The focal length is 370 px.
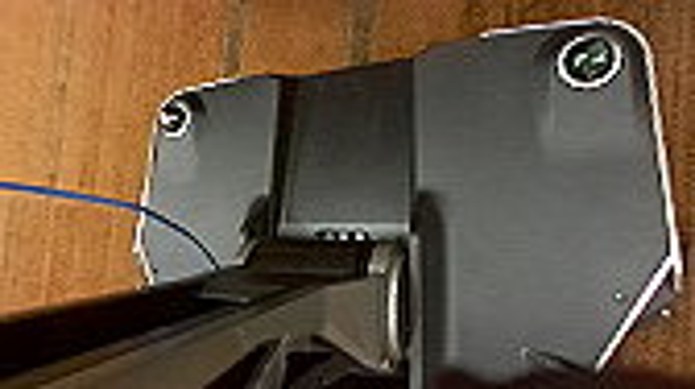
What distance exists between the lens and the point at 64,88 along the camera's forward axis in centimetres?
99.0

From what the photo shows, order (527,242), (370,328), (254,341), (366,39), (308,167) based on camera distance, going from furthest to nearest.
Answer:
(366,39)
(308,167)
(527,242)
(370,328)
(254,341)

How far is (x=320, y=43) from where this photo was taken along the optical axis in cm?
77.3

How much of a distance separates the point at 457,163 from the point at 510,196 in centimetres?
6.3

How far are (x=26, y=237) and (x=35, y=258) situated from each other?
0.062 meters

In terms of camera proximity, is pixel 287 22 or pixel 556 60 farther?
pixel 287 22

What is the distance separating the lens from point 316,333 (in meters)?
0.246

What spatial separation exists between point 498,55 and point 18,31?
4.224 feet

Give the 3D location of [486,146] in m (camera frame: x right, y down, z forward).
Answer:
(0.146, -0.050, 0.391)

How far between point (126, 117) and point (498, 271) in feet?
3.065

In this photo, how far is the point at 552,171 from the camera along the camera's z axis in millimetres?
370

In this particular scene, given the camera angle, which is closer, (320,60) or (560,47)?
(560,47)

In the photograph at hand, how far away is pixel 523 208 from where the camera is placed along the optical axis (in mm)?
372

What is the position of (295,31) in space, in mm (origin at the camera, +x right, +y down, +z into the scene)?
(-107, -346, 791)

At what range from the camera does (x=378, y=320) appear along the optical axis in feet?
1.049

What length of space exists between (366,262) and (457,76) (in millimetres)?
232

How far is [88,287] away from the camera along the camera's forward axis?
0.970 m

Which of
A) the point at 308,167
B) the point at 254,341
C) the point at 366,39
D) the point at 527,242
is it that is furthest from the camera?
the point at 366,39

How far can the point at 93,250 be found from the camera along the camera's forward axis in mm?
968

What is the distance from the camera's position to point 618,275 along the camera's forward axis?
1.108 ft

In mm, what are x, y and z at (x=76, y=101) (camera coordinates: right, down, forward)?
(-706, -245, 978)

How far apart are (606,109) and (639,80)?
0.039 metres

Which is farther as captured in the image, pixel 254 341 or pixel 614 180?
pixel 614 180
